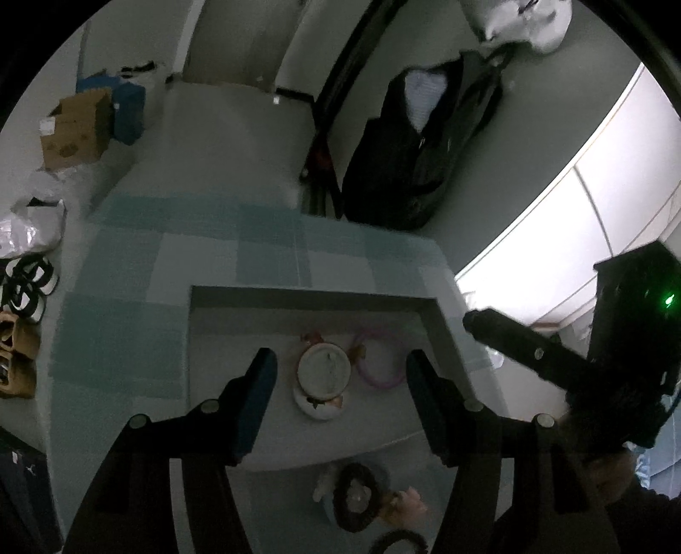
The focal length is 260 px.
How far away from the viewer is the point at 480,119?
335 mm

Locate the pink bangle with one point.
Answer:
(378,362)

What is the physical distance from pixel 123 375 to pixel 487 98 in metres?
0.580

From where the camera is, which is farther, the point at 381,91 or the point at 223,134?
the point at 223,134

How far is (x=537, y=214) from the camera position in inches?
12.96

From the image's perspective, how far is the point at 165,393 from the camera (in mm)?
127

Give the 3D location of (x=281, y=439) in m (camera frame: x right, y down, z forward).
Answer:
(-0.037, 0.092, 0.143)

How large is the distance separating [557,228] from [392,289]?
395 millimetres

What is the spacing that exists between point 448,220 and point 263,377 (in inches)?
19.17

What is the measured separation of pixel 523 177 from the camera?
0.319 metres

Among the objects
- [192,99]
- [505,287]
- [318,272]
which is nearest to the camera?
[318,272]

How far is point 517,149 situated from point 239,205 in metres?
0.437

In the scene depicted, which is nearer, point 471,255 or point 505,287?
point 471,255

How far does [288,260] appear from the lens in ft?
0.763

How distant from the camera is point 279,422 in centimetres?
14.8

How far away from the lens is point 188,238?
197 mm

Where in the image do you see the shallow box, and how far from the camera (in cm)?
[315, 293], 15.1 cm

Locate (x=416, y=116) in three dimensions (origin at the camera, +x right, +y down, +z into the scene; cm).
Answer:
(12.5, -28.8, 35.1)

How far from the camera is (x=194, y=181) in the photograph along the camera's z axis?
2.531 ft
